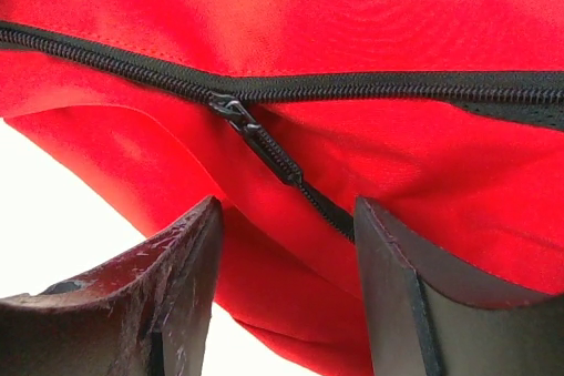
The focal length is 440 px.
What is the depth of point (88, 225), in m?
0.188
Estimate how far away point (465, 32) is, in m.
0.115
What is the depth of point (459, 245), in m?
0.128
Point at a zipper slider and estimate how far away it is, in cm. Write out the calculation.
Pixel: (225, 105)
Edges: (214, 92), (303, 184)
Size in pixels = sqrt((303 - 214)^2 + (184 - 92)^2) = 128 px
True size: about 4.0 cm
Depth = focal length * true size / size in pixels = 440 * 4.0 / 128 = 13.8 cm
